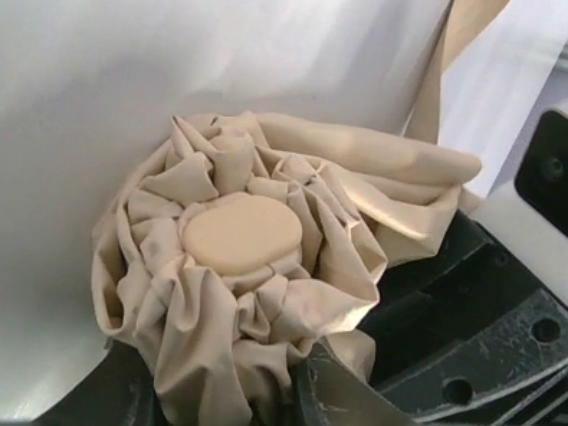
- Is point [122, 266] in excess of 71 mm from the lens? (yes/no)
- Yes
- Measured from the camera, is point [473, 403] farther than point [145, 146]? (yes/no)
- Yes
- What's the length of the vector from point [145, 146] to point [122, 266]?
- 28 mm
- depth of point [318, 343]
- 109 mm
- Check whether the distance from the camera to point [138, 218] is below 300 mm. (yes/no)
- Yes
